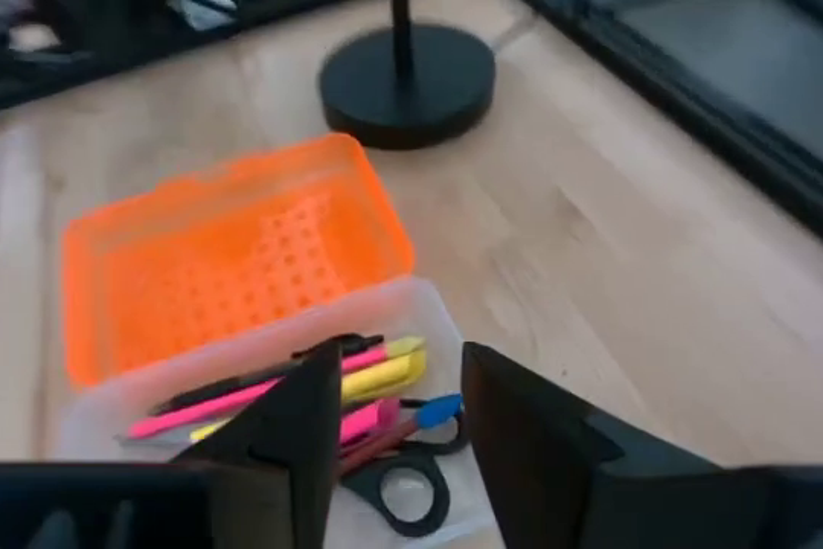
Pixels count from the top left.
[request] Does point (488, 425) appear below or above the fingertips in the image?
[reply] below
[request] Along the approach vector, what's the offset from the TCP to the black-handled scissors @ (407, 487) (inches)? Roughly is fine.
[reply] 4 inches
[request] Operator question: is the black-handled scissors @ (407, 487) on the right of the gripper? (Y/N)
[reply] Y
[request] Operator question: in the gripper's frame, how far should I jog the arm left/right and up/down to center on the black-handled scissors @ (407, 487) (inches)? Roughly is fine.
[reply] right by 1 inch and down by 5 inches
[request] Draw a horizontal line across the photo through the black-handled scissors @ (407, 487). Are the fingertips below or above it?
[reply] above
